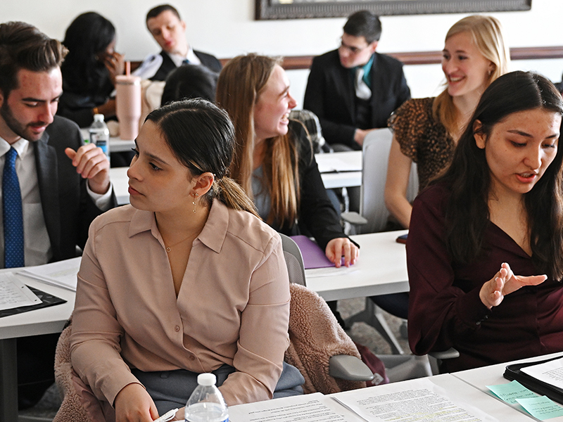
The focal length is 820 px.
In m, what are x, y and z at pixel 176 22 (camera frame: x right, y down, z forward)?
(-0.64, -1.14, 4.93)

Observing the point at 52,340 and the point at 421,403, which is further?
the point at 52,340

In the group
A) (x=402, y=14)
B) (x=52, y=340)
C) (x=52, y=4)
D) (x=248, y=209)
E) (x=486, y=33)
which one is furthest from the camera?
(x=402, y=14)

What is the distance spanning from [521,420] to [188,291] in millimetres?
690

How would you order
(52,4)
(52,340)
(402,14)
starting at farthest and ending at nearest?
(402,14) → (52,4) → (52,340)

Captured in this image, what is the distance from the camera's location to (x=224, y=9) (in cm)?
559

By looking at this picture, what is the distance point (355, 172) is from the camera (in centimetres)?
360

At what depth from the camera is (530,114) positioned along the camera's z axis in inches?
79.0

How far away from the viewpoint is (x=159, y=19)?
4.91 meters

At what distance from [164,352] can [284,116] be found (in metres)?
1.07

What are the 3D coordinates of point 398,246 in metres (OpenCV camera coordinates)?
(0.37, 0.11, 2.68)

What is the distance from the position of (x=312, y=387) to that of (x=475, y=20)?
176cm

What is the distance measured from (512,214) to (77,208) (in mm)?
1299

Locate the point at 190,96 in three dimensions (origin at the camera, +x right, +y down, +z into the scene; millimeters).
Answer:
(-334, -423, 2999)

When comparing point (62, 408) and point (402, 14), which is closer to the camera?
point (62, 408)

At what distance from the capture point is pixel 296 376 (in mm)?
1854

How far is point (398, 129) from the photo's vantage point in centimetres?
303

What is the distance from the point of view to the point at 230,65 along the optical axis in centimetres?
262

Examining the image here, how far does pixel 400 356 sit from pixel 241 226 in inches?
31.5

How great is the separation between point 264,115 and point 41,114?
27.0 inches

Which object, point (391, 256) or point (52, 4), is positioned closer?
point (391, 256)

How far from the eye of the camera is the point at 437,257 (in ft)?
6.71

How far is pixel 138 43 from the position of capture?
544 cm
